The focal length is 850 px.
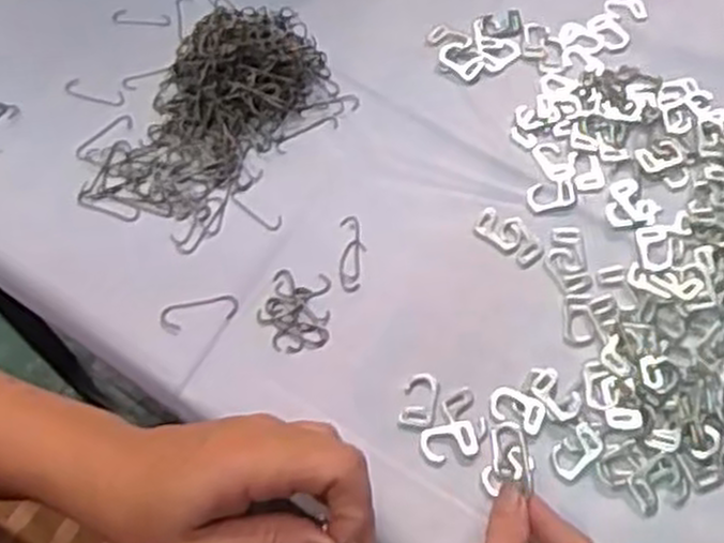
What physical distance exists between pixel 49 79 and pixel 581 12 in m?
0.378

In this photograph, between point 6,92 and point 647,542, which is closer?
point 647,542

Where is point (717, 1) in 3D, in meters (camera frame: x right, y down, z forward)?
(0.264, -0.201, 0.614)

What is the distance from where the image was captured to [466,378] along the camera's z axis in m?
0.497

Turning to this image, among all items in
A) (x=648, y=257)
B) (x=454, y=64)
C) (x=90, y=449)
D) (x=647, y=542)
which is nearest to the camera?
(x=90, y=449)

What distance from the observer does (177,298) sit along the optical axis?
507mm

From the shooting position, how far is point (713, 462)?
479mm

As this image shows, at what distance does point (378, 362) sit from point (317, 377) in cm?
3.7

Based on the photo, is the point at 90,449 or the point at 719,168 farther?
the point at 719,168

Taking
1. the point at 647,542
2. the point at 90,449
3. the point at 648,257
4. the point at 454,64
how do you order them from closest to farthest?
the point at 90,449
the point at 647,542
the point at 648,257
the point at 454,64

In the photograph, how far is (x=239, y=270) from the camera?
0.517 m

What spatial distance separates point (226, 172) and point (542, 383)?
0.769 ft

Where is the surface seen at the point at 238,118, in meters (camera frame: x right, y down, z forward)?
(-0.081, -0.101, 0.546)

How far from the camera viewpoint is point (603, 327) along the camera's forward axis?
51.2cm

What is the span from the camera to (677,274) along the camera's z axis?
0.519 metres

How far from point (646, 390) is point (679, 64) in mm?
242

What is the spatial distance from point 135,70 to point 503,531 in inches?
14.81

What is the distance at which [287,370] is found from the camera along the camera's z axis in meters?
0.494

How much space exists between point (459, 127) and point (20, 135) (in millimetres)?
290

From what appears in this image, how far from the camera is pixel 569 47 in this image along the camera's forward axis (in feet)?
1.943

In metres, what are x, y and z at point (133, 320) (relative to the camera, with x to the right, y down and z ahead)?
(-0.134, 0.028, 0.498)

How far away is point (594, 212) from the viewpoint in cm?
54.0

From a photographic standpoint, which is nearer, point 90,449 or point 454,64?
point 90,449
